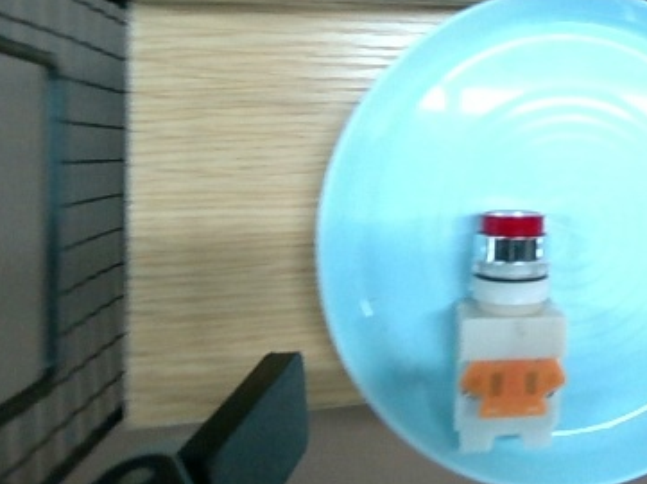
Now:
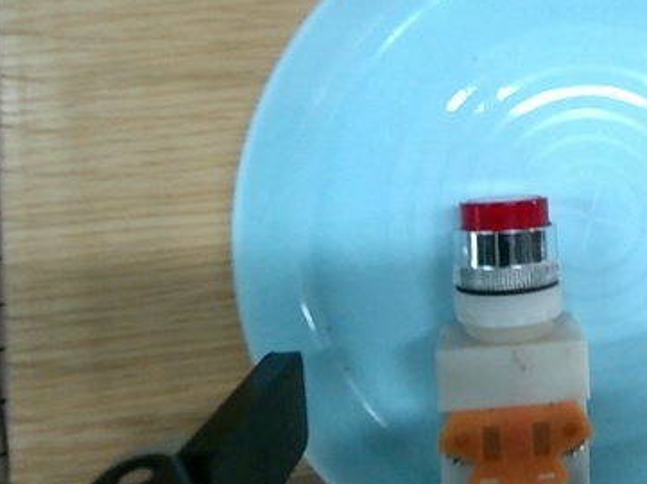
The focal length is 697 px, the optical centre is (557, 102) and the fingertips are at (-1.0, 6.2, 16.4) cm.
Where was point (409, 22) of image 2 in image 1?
[448, 76]
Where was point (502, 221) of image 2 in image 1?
[513, 230]
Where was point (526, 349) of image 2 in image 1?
[524, 320]
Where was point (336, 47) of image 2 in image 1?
[396, 92]
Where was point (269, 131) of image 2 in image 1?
[345, 152]
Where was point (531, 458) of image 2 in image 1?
[523, 396]
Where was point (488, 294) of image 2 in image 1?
[498, 281]
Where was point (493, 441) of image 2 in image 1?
[497, 383]
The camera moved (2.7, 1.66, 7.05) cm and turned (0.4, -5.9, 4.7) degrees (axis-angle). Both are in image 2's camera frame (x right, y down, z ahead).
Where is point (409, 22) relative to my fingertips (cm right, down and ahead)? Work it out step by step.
Same point in image 1: (448, 76)
Lens distortion: small
With the camera's turn undone = (448, 76) rotated by (-0.4, 5.9, -4.7) degrees = (519, 87)
Disparity in x = 519 − 409 = 110 px
Pixels from centre = 519 − 557 = -38 px
Depth = (focal length × move right − pixels from centre × move ahead) / disparity = (697 × 2.7 − (-38) × 7.05) / 110 = (1881.9 − (-267.9)) / 110 = 2149.8 / 110 = 19.5 cm
Right of the camera = (x − centre x) × depth / focal length = (409 − 557) × 19.5 / 697 = -4.1 cm
Down from the camera = (y − centre y) × depth / focal length = (22 − 102) × 19.5 / 697 = -2.2 cm
From the fingertips = (right, down, depth) − fingertips = (-4.1, -2.2, 19.5) − (-1.0, 6.2, 16.4) = (-3.1, -8.4, 3.1) cm
Is that point where the fingertips would close? no
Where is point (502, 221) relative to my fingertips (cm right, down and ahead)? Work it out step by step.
Same point in image 1: (513, 230)
Lens distortion: small
With the camera's turn undone = (513, 230) rotated by (-0.4, 5.9, -4.7) degrees = (596, 235)
Disparity in x = 596 − 502 = 94 px
Pixels from centre = 596 − 557 = 39 px
Depth = (focal length × move right − pixels from centre × move ahead) / disparity = (697 × 2.7 − 39 × 7.05) / 94 = (1881.9 − 274.95) / 94 = 1606.95 / 94 = 17.1 cm
Right of the camera = (x − centre x) × depth / focal length = (502 − 557) × 17.1 / 697 = -1.3 cm
Down from the camera = (y − centre y) × depth / focal length = (221 − 102) × 17.1 / 697 = 2.9 cm
From the fingertips = (right, down, depth) − fingertips = (-1.3, 2.9, 17.1) − (-1.0, 6.2, 16.4) = (-0.3, -3.3, 0.7) cm
Is that point where the fingertips would close? no
